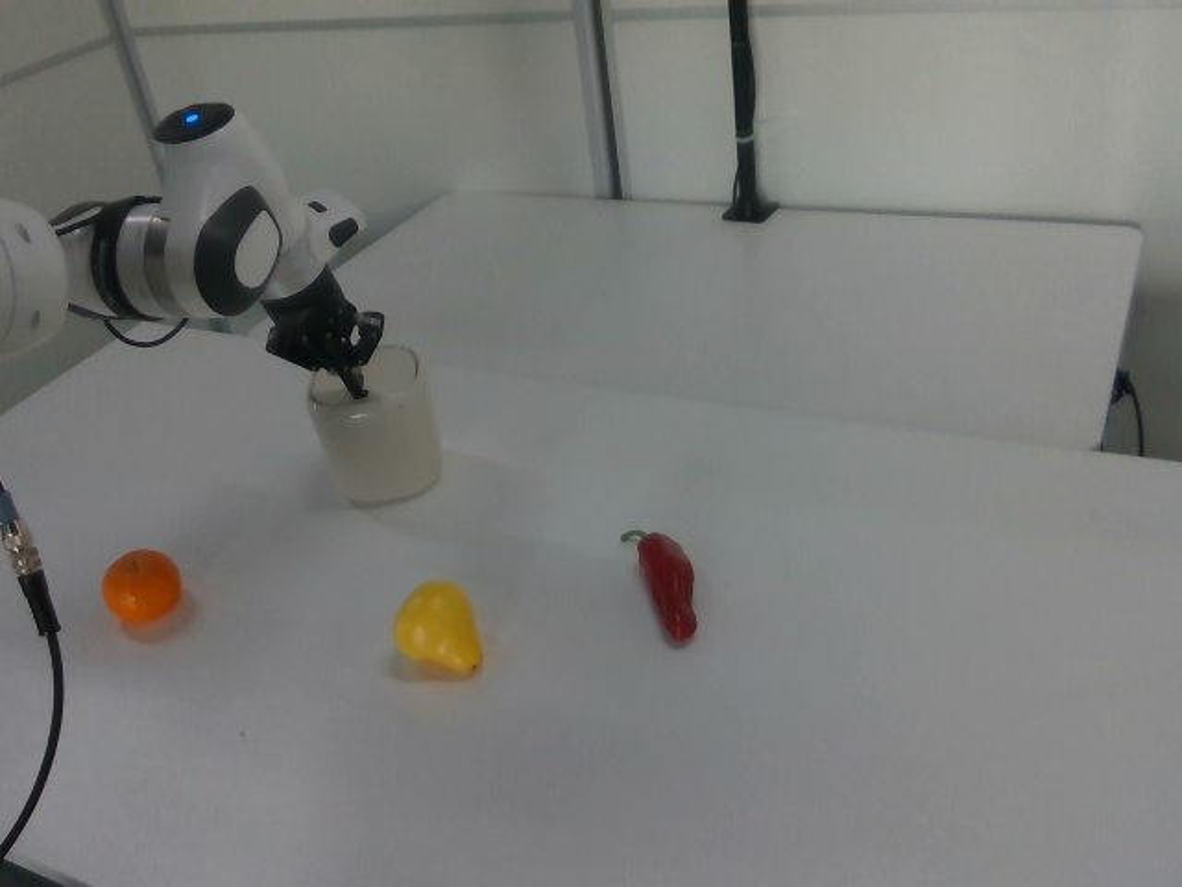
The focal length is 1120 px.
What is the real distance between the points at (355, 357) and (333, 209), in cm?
17.3
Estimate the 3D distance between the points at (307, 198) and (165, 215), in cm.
18.8
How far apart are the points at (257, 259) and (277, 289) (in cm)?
10.0
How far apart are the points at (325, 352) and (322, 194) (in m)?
0.166
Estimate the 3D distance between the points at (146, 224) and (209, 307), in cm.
8.3
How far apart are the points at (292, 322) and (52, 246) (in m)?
0.364
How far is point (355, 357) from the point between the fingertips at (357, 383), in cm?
5.3
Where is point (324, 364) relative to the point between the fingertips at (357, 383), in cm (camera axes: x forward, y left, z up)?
-4.4, 2.6, 1.7
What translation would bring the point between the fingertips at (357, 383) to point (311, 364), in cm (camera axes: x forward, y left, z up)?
-4.4, 3.9, 1.7
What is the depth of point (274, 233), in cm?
96.5
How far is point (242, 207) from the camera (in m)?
0.933
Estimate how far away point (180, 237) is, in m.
0.904
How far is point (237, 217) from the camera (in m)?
0.925
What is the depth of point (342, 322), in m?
1.127
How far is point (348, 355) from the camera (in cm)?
116.8
